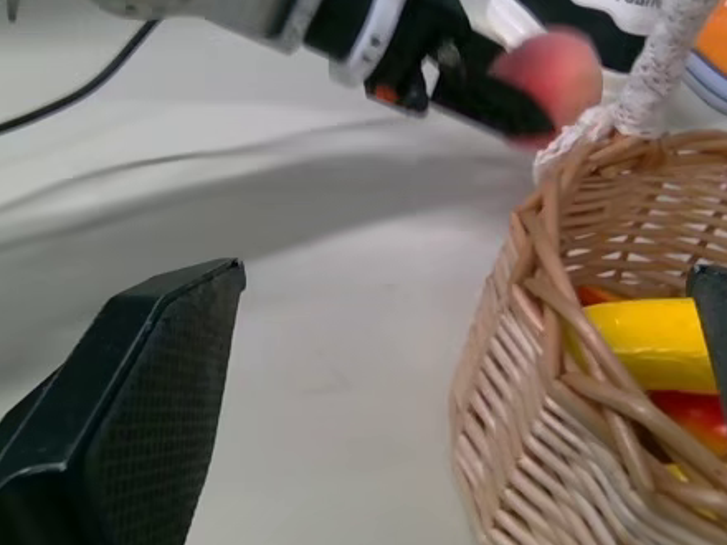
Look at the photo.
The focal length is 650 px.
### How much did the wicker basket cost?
Can't tell from the photo.

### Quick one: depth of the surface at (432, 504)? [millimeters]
approximately 226 mm

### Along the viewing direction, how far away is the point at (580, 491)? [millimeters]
approximately 162 mm

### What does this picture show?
A robot gripper's dark fingers are seen over a white surface beside a wicker basket holding yellow and red items, with a blurry robot arm and a round pinkish-red object near the top.

